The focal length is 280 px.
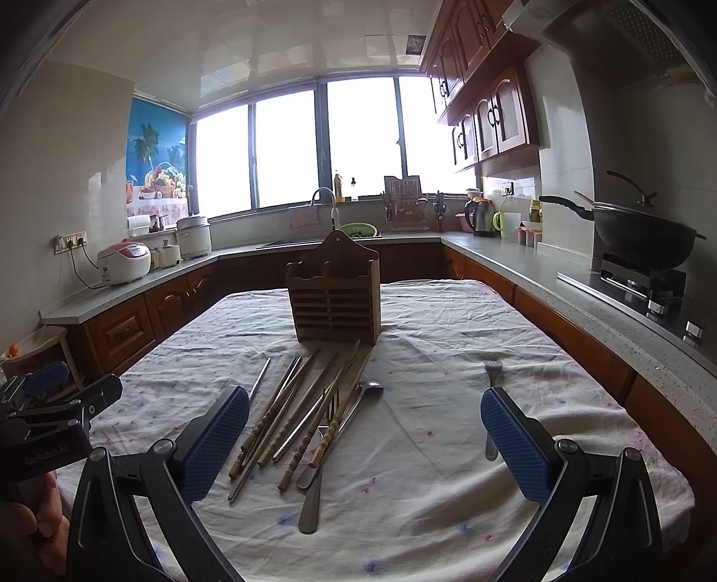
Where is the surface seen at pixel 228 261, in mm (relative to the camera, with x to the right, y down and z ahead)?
(-886, -298, 1631)

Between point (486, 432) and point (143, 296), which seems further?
point (143, 296)

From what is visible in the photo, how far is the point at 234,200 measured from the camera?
2224mm

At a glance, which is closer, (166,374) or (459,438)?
(459,438)

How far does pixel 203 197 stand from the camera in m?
2.21

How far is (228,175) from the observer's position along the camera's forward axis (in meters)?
2.14

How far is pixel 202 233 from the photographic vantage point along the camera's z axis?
167.5 centimetres

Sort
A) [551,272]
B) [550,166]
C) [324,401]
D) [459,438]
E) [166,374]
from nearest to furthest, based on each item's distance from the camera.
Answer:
[459,438]
[324,401]
[166,374]
[551,272]
[550,166]

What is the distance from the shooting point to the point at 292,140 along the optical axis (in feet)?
6.72

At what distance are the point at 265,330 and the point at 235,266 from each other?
1.32 m

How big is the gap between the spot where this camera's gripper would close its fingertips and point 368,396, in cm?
20.7

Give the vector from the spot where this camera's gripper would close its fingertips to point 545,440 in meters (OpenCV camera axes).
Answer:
(0.055, 0.005, -0.065)

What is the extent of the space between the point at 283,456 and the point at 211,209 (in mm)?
2683

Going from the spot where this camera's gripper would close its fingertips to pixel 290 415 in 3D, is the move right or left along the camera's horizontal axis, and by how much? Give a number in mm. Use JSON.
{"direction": "left", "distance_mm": 86}

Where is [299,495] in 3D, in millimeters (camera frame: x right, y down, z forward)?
(-55, 160, 190)

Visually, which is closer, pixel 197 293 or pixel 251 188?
pixel 197 293

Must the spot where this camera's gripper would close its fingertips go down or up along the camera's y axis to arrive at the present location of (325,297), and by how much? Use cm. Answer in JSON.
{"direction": "up", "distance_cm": 5.3}

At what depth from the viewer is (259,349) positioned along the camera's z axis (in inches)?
17.92

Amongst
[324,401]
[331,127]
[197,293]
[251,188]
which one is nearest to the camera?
[324,401]

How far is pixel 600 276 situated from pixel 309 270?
0.76 metres

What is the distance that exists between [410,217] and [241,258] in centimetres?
118.0

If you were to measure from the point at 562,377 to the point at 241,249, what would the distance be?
191.4 centimetres

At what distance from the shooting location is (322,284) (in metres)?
0.44

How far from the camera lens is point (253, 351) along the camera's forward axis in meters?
0.45

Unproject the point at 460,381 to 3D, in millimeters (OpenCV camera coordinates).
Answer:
(125, 95, 333)

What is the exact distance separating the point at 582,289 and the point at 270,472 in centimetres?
65.1

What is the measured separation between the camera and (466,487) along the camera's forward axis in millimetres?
177
